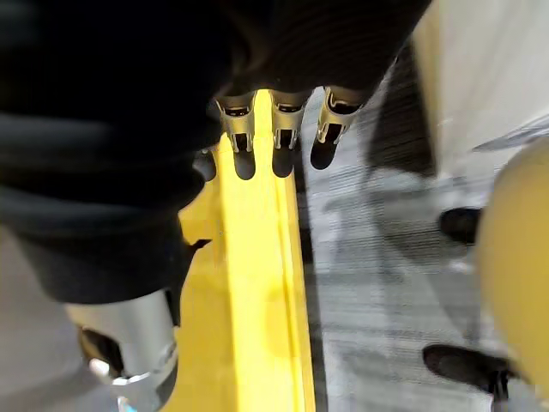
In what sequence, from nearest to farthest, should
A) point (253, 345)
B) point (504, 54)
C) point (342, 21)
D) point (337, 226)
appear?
point (342, 21) → point (504, 54) → point (253, 345) → point (337, 226)

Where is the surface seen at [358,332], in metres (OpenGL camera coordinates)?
(0.206, -0.257, -0.572)

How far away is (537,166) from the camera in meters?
0.153

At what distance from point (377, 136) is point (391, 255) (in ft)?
0.837

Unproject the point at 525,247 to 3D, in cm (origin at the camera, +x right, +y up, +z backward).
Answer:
(15.3, -1.8, -14.9)

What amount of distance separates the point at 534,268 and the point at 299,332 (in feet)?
1.225

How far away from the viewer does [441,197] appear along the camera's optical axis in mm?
487

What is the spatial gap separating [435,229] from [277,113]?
504mm

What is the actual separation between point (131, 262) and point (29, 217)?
2.0cm

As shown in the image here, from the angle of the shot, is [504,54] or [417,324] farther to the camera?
[417,324]

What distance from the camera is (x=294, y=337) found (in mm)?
448

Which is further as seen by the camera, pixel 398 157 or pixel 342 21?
pixel 398 157

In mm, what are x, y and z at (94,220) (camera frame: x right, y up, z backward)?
(-33, -1, -49)

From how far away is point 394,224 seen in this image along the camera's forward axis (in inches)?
21.03

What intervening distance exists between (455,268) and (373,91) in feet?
1.743

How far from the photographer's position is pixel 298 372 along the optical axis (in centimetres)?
43.6

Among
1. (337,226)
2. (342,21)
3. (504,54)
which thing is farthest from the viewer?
(337,226)

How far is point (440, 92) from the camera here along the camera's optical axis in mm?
173

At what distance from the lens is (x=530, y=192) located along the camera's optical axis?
0.151m

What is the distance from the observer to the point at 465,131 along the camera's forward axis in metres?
0.244

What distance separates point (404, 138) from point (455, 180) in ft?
0.412

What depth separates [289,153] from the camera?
0.143 meters
